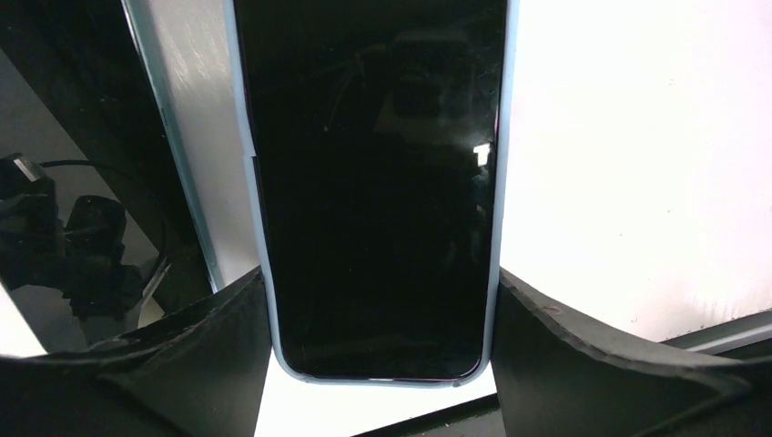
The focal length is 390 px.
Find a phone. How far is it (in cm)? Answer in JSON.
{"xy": [373, 99], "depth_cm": 10.8}
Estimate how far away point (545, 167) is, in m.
0.152
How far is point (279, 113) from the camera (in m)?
0.109
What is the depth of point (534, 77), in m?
0.135
